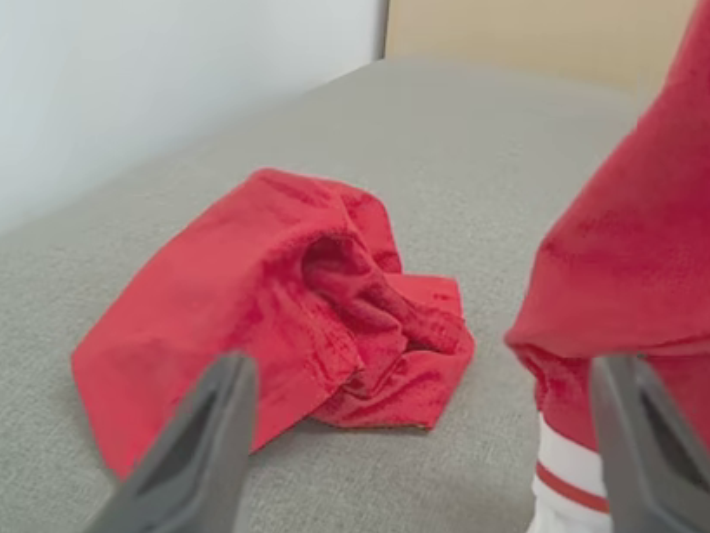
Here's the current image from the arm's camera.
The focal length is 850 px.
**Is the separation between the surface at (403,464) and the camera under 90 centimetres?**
yep

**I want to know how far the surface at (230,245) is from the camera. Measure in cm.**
Approximately 40.0 centimetres.

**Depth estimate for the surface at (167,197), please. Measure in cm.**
Around 61.3 centimetres.

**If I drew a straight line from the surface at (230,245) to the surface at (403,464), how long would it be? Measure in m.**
Close to 0.129 metres.

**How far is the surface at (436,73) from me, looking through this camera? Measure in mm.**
I'd say 1022 millimetres.

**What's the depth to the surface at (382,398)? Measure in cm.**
Somewhere near 40.1 centimetres.

